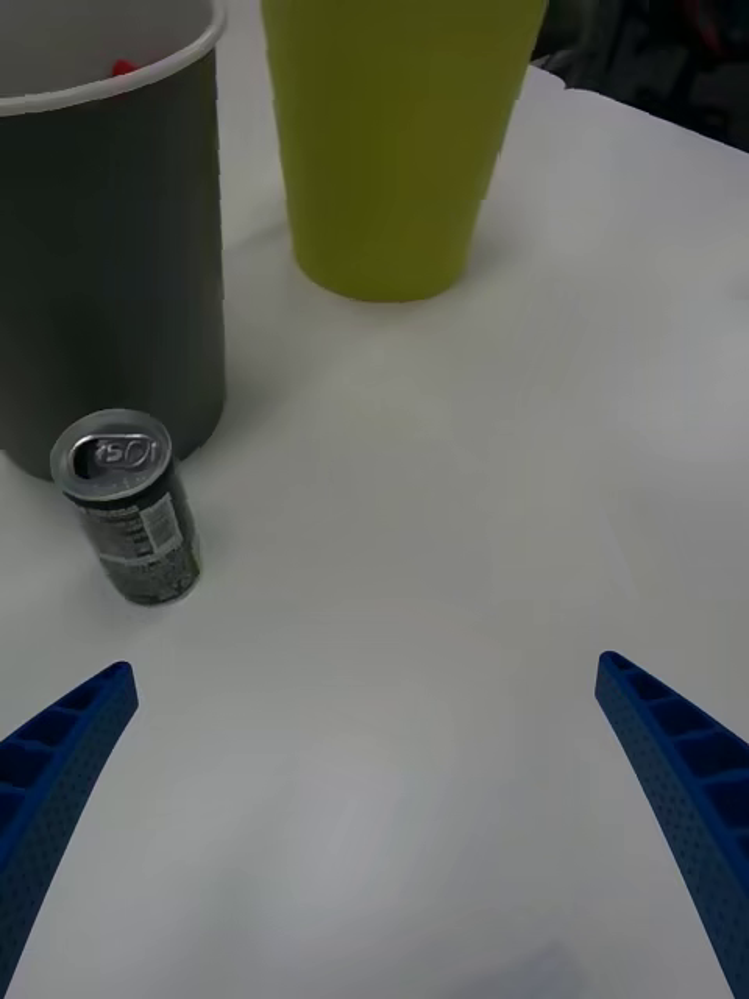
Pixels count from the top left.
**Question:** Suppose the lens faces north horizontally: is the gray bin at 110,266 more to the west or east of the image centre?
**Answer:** West.

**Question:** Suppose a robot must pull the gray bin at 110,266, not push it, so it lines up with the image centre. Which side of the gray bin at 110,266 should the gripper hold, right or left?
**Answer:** Right.

